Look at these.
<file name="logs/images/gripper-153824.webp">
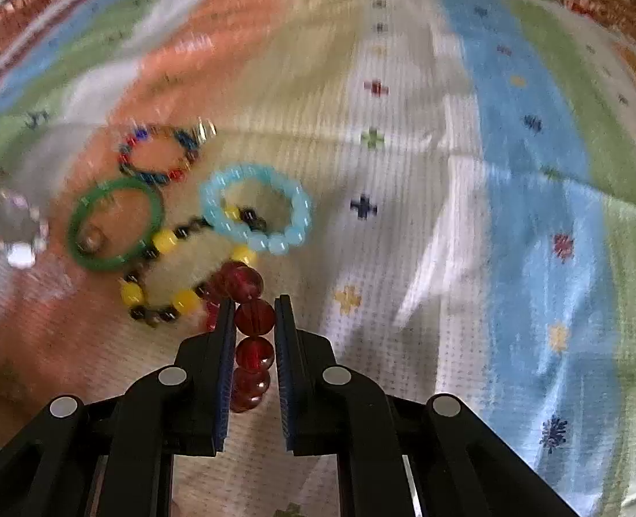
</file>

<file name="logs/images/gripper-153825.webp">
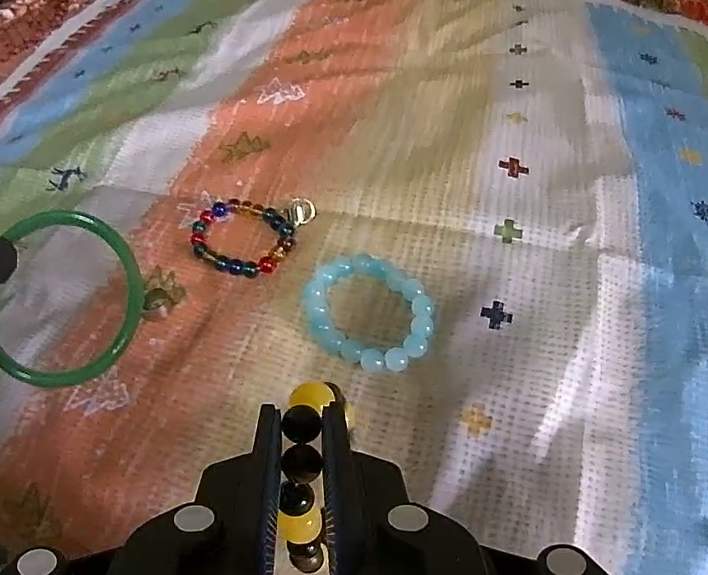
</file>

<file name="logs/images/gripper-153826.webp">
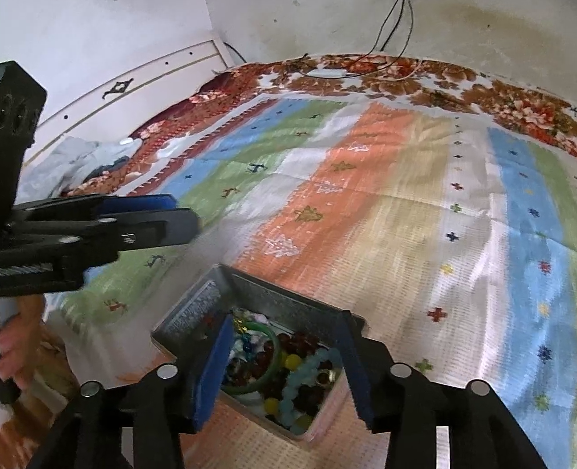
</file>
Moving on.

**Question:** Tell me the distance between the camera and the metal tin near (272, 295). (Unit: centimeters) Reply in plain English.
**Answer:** The distance between the lens and the metal tin near (272, 295) is 21 cm.

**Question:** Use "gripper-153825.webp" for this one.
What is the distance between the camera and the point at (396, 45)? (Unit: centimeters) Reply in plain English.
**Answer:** The depth of the point at (396, 45) is 43 cm.

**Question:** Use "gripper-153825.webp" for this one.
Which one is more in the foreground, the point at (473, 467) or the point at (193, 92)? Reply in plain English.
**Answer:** Of the point at (473, 467) and the point at (193, 92), the lower depth value goes to the point at (473, 467).

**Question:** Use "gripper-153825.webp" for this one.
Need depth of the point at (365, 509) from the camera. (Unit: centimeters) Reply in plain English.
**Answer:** From where the picture was taken, the point at (365, 509) is about 8 cm away.

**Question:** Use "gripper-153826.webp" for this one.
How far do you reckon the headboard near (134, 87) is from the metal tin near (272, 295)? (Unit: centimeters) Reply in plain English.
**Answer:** The real-world distance between the headboard near (134, 87) and the metal tin near (272, 295) is approximately 105 cm.

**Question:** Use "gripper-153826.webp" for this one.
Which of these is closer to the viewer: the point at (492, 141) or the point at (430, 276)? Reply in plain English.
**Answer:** The nearer to the camera, of the point at (492, 141) and the point at (430, 276), is the point at (430, 276).

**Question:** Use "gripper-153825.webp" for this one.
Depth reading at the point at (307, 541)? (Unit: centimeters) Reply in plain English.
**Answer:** From the lens, the point at (307, 541) is about 11 cm away.

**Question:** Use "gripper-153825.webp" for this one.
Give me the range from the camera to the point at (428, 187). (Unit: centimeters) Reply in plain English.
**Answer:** The point at (428, 187) is at a depth of 31 cm.

